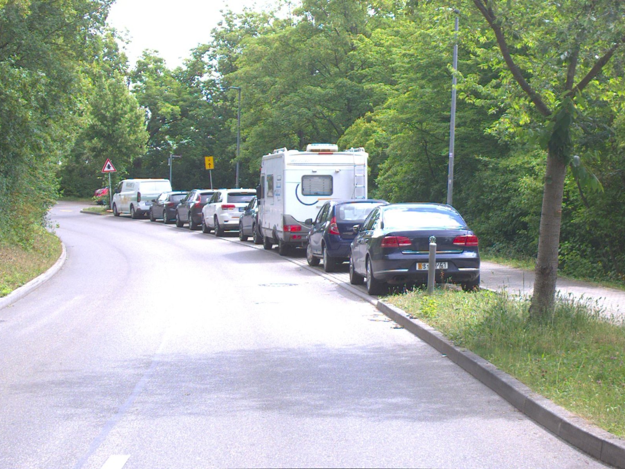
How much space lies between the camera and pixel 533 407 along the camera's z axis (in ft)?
31.7

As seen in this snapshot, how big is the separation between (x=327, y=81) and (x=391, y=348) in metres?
46.3

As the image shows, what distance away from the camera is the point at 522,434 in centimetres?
902

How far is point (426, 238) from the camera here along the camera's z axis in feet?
67.9

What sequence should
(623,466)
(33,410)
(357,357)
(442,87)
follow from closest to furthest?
1. (623,466)
2. (33,410)
3. (357,357)
4. (442,87)

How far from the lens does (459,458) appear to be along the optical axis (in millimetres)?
8177

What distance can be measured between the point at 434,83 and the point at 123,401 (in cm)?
3372

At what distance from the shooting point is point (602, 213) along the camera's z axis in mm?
26247

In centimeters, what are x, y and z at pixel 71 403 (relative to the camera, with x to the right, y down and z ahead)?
(-188, 132, 1048)

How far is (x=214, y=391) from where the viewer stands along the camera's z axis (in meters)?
11.2

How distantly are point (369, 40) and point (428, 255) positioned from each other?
37170mm

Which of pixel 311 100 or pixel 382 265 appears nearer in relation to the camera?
pixel 382 265

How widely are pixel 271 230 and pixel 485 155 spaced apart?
7148 mm

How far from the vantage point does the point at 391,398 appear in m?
10.7

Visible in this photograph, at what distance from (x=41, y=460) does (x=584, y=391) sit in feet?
13.2

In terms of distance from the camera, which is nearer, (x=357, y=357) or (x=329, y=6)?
(x=357, y=357)

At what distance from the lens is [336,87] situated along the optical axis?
58.4 meters

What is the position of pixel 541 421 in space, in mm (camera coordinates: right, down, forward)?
(1606, 1303, 9386)

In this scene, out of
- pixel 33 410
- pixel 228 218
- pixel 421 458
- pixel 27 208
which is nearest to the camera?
pixel 421 458

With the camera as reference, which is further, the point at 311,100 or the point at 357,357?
the point at 311,100

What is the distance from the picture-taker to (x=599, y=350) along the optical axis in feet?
40.3

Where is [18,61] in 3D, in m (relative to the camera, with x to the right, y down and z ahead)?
(-6.41, -3.75, 29.22)

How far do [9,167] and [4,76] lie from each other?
4.30m
